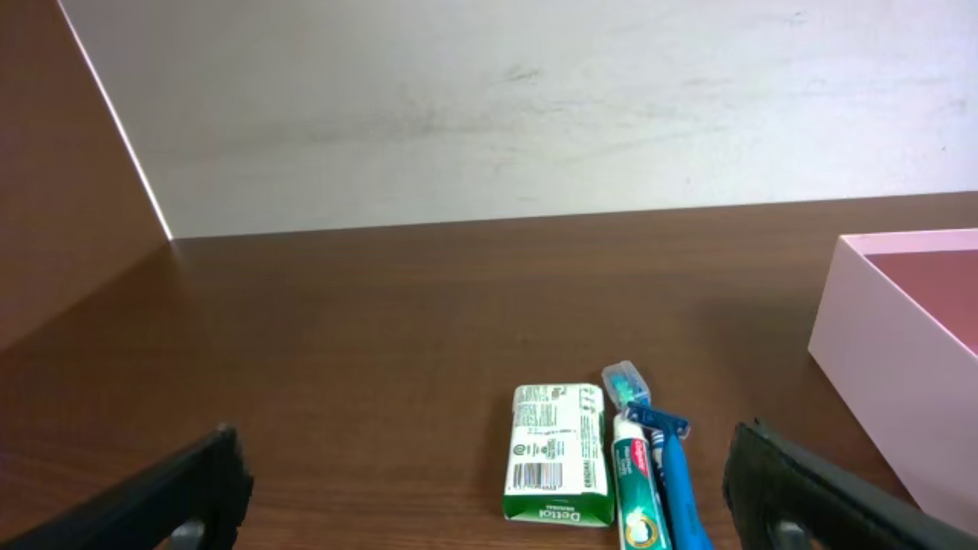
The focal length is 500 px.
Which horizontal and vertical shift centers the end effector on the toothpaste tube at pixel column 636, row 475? 7.8cm right, 13.8cm down.
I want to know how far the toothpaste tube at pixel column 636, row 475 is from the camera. 26.2cm.
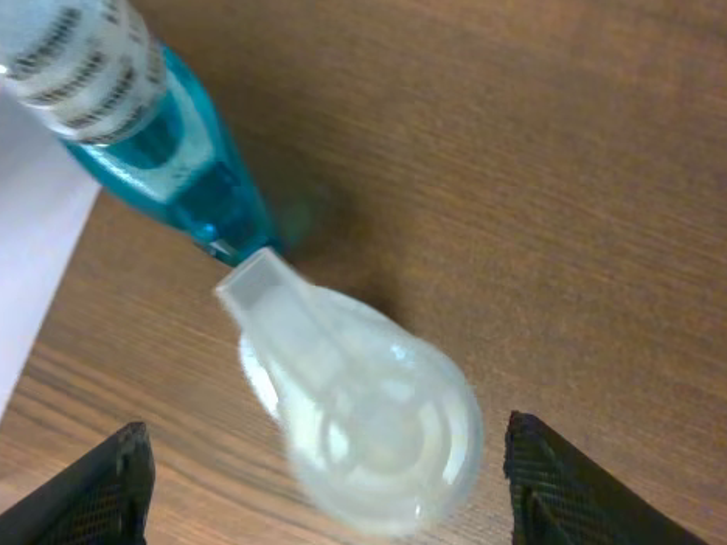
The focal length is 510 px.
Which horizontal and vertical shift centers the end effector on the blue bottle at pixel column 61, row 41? 4.4cm left, 7.0cm up.
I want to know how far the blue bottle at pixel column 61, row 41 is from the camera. 8.9cm.
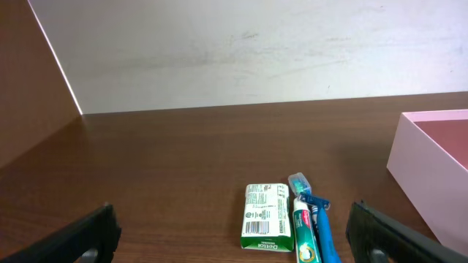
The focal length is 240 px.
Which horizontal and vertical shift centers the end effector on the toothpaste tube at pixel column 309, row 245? 7.8cm right, 14.1cm down.
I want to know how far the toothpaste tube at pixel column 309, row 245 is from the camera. 24.4cm.
